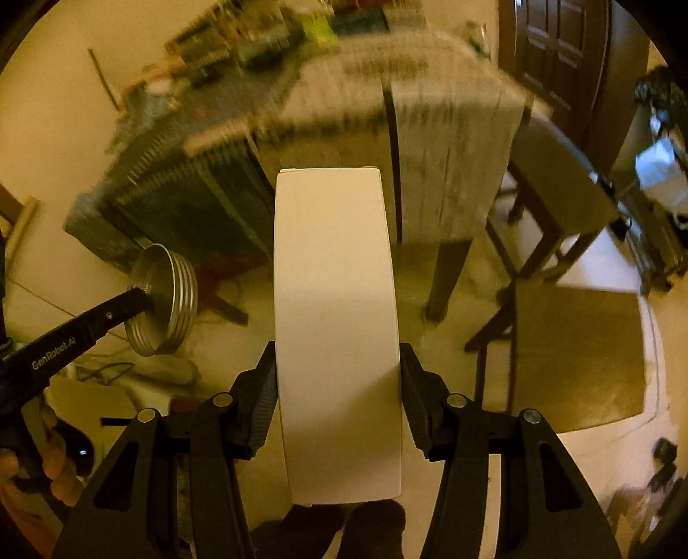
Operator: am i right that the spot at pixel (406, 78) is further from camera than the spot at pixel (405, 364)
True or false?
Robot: true
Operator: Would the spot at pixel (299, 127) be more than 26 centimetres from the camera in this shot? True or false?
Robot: false
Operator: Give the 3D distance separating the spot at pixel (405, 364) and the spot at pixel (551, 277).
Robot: 82.6 centimetres
